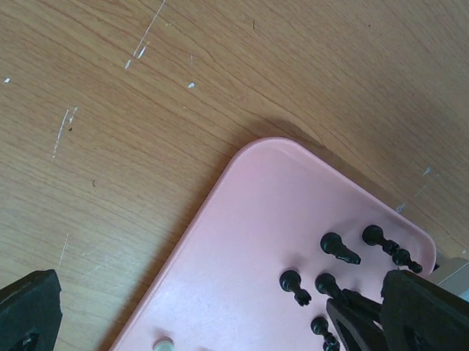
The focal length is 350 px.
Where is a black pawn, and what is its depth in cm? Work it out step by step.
Position in the image: (290, 280)
Edge pixels: (283, 273), (310, 301)
Size in pixels = √((310 − 283)² + (301 − 273)²) = 39 px
Actual size ≈ 2.9 cm
Distance from the camera = focal length × actual size ÷ size in pixels = 350 × 2.9 ÷ 39 = 26.0 cm
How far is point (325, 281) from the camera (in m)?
0.287
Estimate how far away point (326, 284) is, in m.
0.285
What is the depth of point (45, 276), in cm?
8.8
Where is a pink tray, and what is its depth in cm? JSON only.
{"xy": [217, 300], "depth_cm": 26.8}
